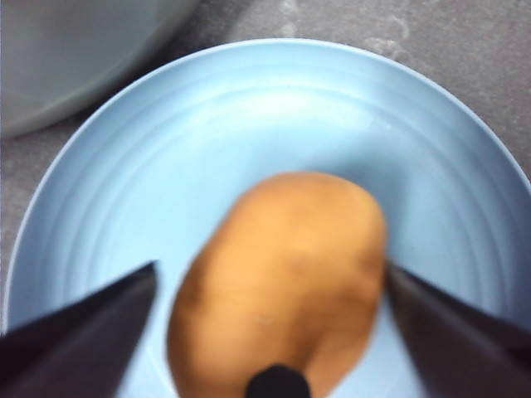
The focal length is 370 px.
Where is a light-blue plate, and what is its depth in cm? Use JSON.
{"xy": [248, 107], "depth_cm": 16.7}
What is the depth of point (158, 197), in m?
0.17
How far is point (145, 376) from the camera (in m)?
0.15
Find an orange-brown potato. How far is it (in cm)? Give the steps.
Location: (282, 274)
Edges: (181, 285), (383, 285)
Apparent size = 383 − 181 = 202 px
True size ≈ 6.1 cm
Depth = focal length × true size ÷ apparent size = 370 × 6.1 ÷ 202 = 11.2 cm
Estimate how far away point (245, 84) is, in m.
0.16
